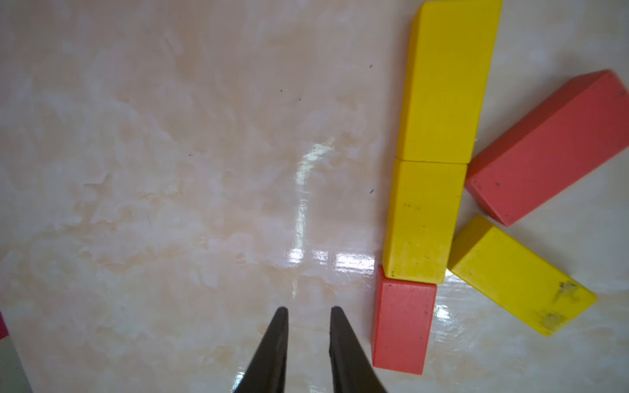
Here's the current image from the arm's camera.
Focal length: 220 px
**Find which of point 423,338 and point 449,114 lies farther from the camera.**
Point 423,338 is farther.

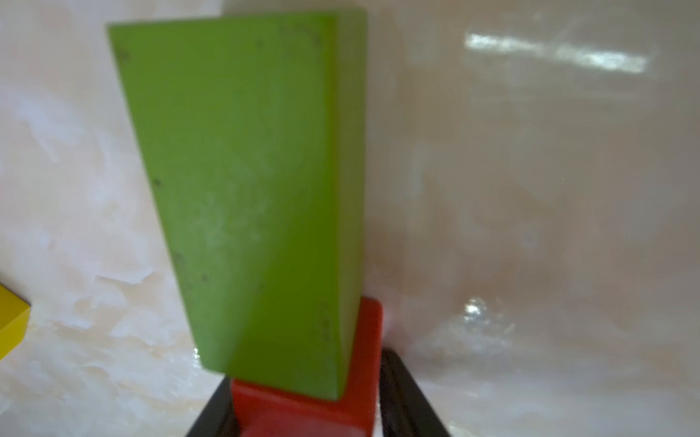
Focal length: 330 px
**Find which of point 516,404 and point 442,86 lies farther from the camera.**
Point 516,404 is farther.

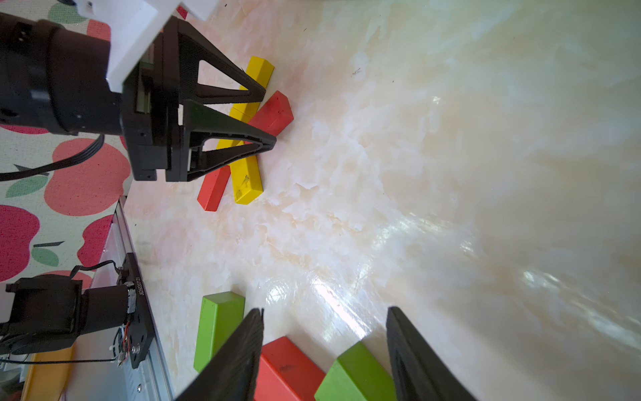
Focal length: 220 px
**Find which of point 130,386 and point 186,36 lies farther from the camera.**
Point 130,386 is farther.

